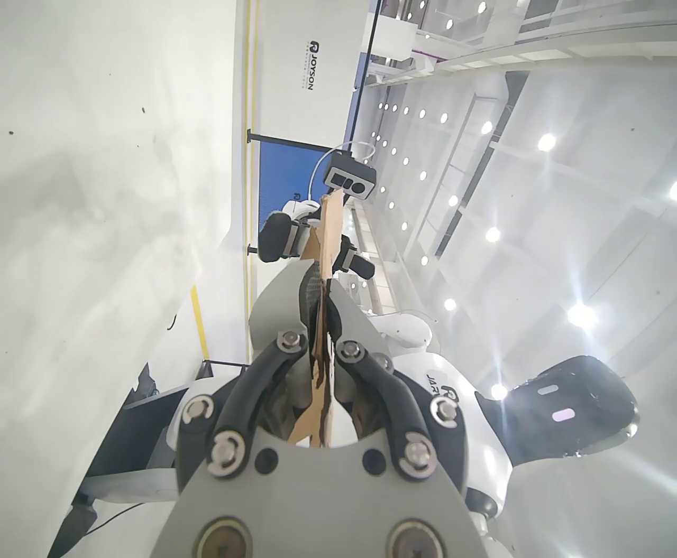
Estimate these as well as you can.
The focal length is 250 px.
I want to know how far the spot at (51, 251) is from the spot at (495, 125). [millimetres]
Looks like 6864 millimetres.
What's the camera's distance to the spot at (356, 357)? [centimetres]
Depth: 8.6 centimetres.
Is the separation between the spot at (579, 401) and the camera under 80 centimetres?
Yes
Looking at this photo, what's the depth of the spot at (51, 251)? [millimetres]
Depth: 200 millimetres.
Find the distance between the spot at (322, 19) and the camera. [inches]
82.1 inches, roughly.
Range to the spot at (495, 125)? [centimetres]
Roughly 495.0 centimetres from the viewpoint.
